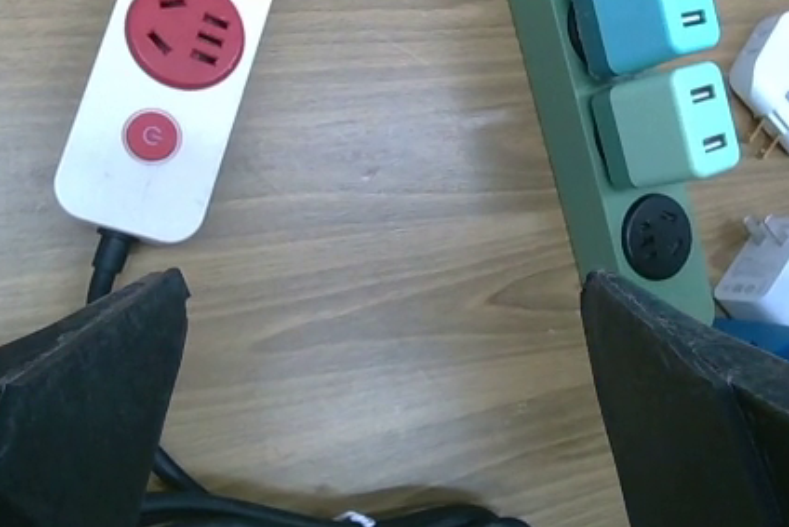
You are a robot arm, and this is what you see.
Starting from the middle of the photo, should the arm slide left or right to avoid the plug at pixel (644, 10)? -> left
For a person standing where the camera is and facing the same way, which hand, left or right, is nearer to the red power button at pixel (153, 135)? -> left
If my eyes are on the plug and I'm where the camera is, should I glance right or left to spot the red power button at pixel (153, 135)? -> left
